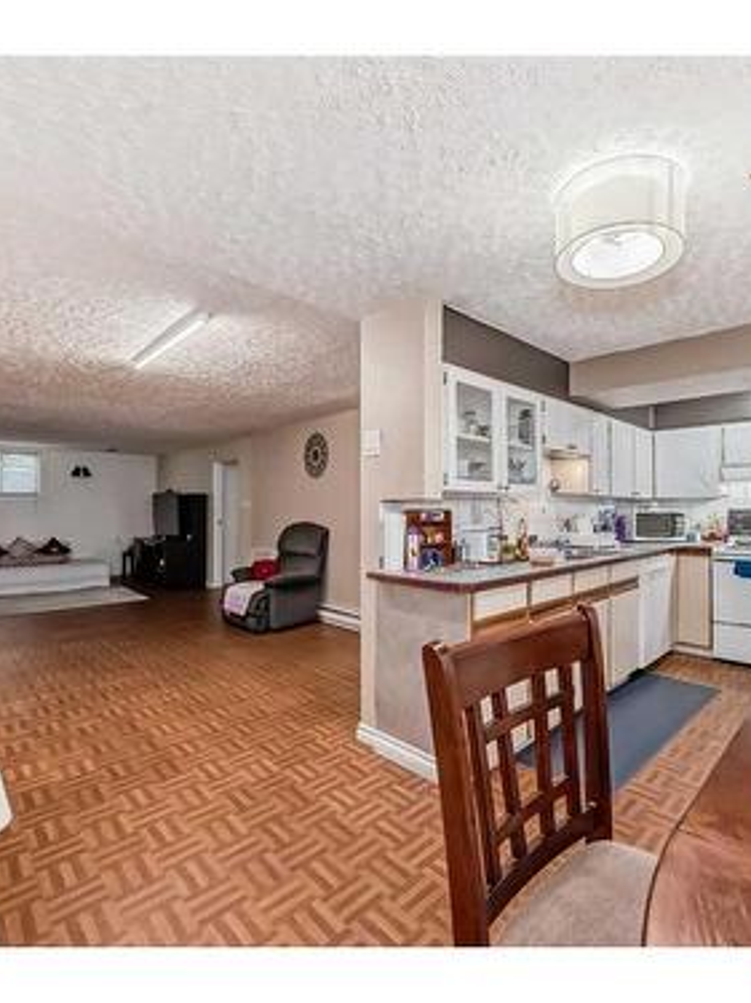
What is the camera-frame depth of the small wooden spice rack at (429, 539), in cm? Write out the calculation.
Edge pixels: (428, 507), (428, 570)
True span across the view: about 34.9 cm
Span in pixels = 570 - 507 = 63 px
Focal length: about 520 px
Distance from the camera = focal length * true span / span in pixels = 520 * 34.9 / 63 = 288.1 cm
